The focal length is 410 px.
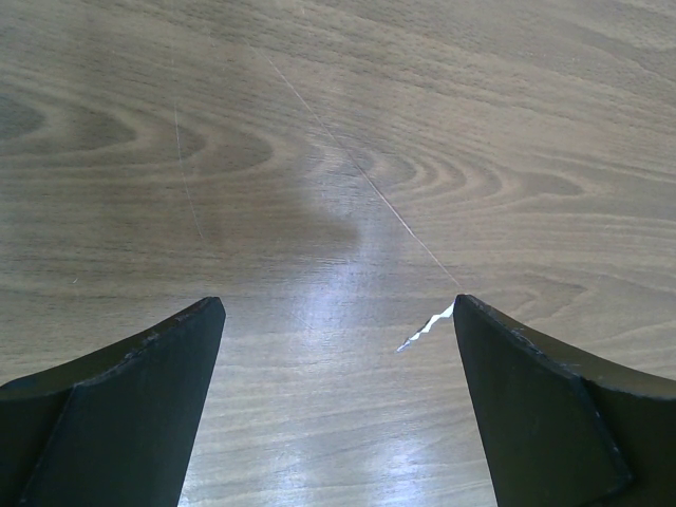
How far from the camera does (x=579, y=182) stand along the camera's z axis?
226 mm

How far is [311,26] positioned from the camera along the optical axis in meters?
0.16

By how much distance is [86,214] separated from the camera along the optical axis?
5.82 inches

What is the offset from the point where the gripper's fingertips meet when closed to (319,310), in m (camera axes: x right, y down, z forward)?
(-0.008, 0.010, 0.042)

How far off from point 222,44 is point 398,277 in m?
0.12

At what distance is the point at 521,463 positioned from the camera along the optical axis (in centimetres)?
9.4

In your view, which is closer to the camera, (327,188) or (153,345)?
(153,345)

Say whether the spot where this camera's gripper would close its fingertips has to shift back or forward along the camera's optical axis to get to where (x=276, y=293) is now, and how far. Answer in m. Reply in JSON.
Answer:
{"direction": "forward", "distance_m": 0.032}

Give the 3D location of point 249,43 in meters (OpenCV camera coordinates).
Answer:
(-0.034, -0.077, 0.152)

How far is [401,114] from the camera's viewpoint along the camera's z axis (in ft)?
0.59

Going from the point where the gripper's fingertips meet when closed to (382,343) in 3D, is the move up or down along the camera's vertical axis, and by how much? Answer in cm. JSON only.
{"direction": "down", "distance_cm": 3.0}

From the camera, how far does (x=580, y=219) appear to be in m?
0.23

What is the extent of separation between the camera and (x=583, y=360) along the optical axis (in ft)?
0.28

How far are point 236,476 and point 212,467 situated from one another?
14 mm

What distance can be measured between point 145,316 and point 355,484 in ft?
0.49

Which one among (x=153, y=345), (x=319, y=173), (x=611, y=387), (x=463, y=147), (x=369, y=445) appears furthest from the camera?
(x=369, y=445)

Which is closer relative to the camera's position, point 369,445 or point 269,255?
point 269,255

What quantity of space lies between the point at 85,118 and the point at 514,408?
160 millimetres

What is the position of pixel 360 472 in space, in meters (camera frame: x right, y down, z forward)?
(0.011, 0.124, 0.227)

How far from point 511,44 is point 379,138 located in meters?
0.08

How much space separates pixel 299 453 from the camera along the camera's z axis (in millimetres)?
209

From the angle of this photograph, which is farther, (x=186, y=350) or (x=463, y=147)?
(x=463, y=147)

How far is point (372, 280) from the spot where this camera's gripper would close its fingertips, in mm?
50

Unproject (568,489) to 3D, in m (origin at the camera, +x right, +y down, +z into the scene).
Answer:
(0.044, 0.046, 0.077)

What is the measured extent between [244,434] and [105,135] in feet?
0.47

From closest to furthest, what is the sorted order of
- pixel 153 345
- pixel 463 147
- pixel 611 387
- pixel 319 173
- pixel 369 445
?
pixel 611 387, pixel 153 345, pixel 319 173, pixel 463 147, pixel 369 445

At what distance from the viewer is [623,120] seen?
8.91 inches
